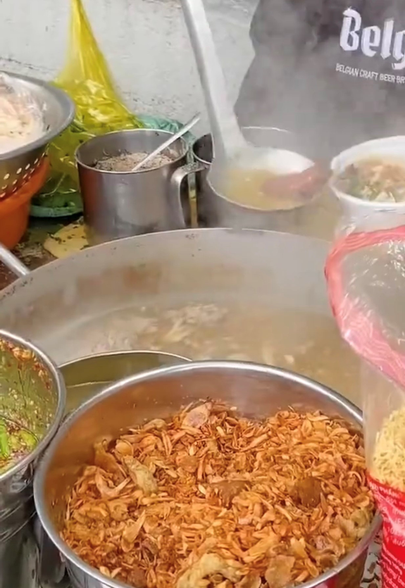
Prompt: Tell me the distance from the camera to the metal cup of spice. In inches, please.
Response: It's roughly 48.8 inches from the lens.

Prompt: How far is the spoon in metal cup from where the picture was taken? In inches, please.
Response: Roughly 51.4 inches from the viewpoint.

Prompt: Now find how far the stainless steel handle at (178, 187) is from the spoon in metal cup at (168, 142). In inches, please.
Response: ~3.4 inches

